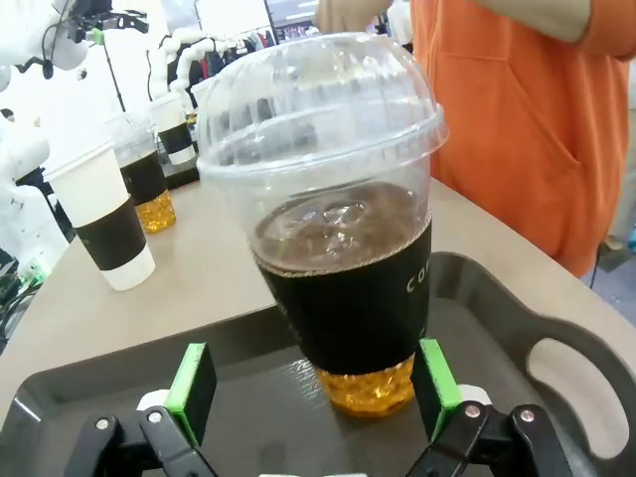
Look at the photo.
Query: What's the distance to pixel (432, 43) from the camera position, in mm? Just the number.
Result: 411
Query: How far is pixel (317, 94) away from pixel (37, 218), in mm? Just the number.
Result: 924
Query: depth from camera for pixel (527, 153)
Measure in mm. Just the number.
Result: 355
